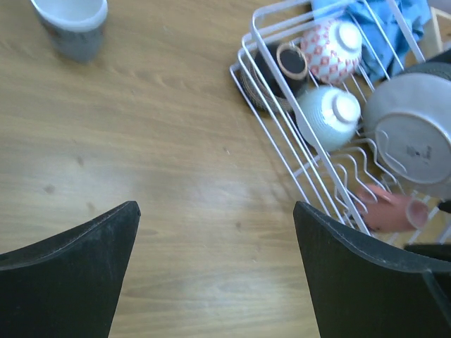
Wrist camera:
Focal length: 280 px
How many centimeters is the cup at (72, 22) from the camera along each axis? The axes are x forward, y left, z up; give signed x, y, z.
(26.9, 15.2, 14.7)
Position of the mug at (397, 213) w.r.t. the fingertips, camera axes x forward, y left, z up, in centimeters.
(24.6, -25.2, -4.0)
